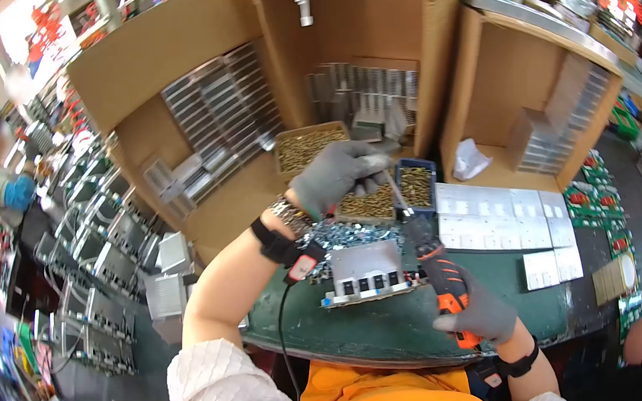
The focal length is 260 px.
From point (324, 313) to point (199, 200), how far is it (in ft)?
1.424

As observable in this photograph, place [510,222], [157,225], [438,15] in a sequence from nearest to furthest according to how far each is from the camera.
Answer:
[438,15] < [510,222] < [157,225]

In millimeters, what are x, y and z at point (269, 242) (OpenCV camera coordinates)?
(-62, 52, 307)

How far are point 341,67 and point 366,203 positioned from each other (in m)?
0.358

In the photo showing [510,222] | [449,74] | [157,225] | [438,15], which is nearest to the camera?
[438,15]

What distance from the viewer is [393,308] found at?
1.534ft

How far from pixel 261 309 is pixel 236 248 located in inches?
10.18

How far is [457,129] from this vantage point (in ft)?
1.538

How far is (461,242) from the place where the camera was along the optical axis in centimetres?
49.0

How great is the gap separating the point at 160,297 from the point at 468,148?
33.52 inches

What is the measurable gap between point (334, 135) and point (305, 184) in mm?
340

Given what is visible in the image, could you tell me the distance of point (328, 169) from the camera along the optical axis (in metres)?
0.310

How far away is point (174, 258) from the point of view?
483mm

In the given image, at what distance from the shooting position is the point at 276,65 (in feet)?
1.619

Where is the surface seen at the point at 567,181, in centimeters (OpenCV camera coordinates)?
(76.0, -3.4, 51.5)

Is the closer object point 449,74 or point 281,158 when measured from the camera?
point 449,74

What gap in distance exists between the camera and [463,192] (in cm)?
55.5

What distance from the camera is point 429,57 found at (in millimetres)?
371

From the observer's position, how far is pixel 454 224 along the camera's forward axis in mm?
512

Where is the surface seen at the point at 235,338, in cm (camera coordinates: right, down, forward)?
(-11.6, 19.0, 30.0)

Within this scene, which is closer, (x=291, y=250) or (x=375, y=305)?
(x=291, y=250)

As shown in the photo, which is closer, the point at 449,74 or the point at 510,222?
the point at 449,74

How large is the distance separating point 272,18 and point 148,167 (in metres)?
0.448
